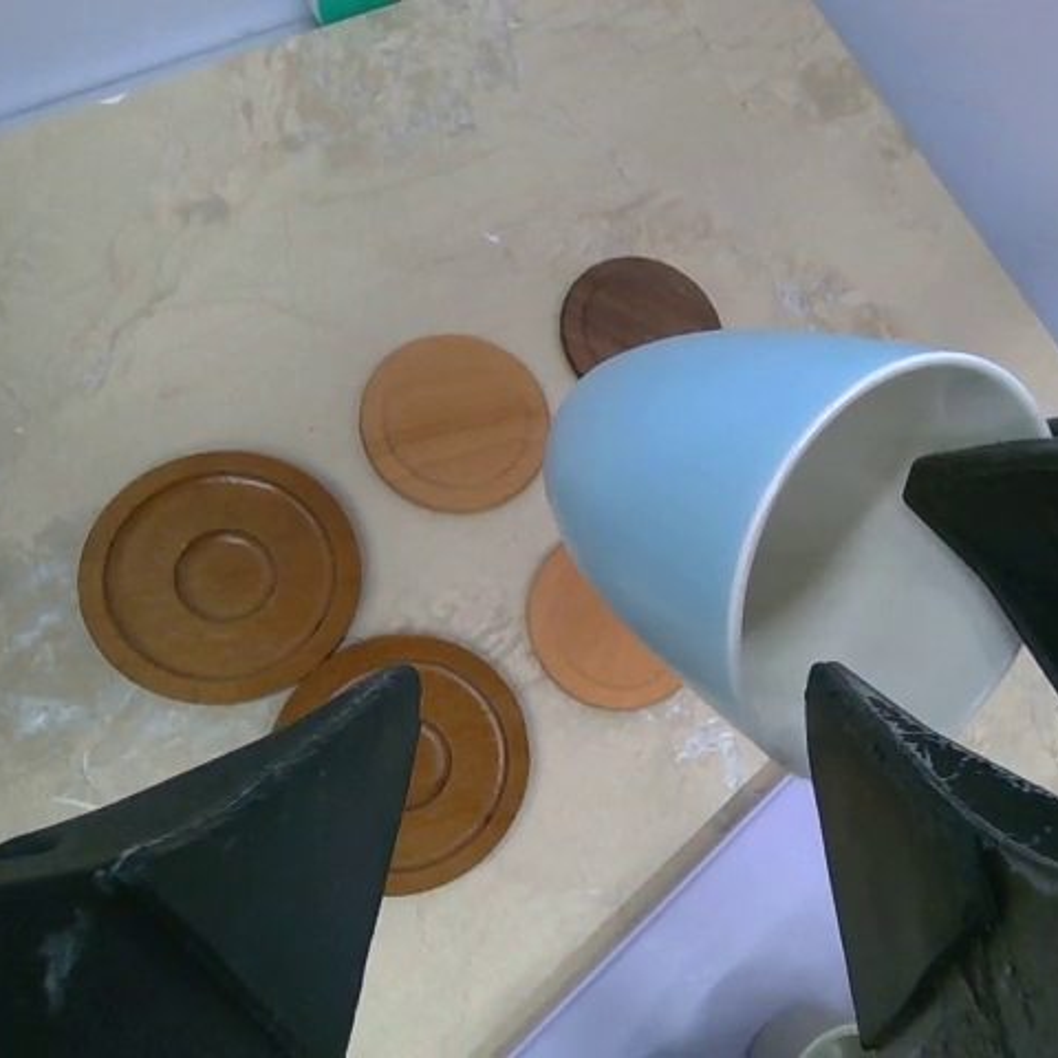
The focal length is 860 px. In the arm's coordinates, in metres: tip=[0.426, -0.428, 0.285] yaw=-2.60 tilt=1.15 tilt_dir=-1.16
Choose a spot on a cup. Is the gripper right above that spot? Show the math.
Cup: at (759, 530)
Going straight down, the gripper lands at: (466, 751)
Error right in the picture ≈ 0.015 m
Error up in the picture ≈ 0.020 m
Picture right, in the arm's axes = (cos(yaw), sin(yaw)) = (cos(-2.60), sin(-2.60)) = (-0.857, -0.516)
Picture up, in the arm's axes = (-sin(yaw), cos(yaw)) = (0.516, -0.857)
Move = error right × picture right + error up × picture up = 0.015 × (-0.857, -0.516) + 0.020 × (0.516, -0.857) = (-0.003, -0.025) m
New position = tip + move = (0.426, -0.428) + (-0.003, -0.025) = (0.423, -0.453) m
Distance to move = √((-0.003)² + (-0.025)²) = 0.025 m
Lined up (within 0.02 m)? 0.025 ≥ 0.02, so no
